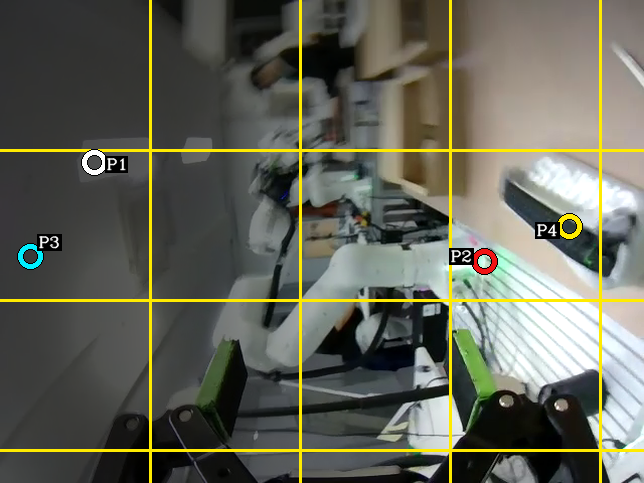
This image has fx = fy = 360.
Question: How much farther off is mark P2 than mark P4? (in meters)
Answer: 0.62 meters

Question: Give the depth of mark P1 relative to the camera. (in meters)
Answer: 2.35 meters

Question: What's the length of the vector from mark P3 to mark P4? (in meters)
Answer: 2.32 meters

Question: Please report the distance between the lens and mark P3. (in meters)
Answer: 1.62 meters

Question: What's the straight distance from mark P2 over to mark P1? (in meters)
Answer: 2.69 meters

